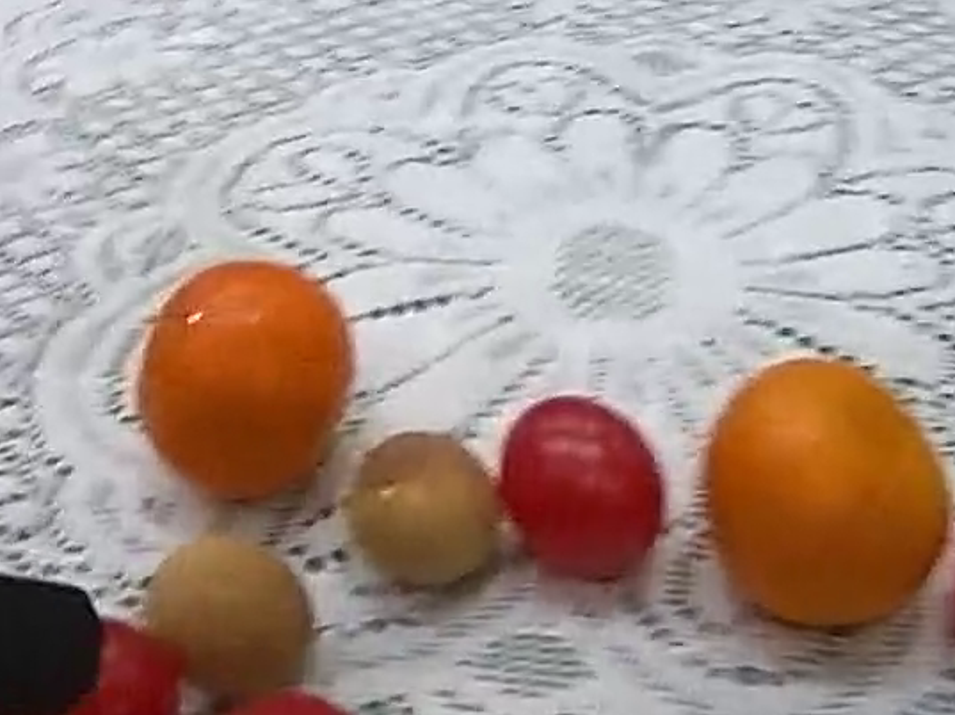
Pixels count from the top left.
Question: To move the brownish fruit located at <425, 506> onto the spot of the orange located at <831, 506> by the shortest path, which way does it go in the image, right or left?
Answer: right

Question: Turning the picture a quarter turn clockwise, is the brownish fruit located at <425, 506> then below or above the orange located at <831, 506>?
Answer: above

